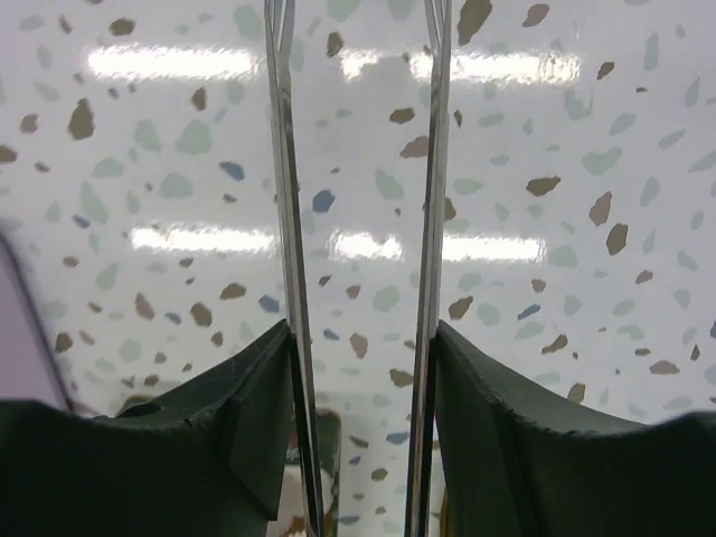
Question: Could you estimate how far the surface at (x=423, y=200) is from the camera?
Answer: 26.7 cm.

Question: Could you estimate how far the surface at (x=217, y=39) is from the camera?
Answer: 23.7 cm.

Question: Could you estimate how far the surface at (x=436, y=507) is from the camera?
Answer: 37.0 cm.

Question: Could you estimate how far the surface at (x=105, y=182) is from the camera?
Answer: 27.0 cm.

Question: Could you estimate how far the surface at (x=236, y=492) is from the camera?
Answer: 7.7 cm.

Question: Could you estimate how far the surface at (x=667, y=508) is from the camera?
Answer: 3.6 cm.

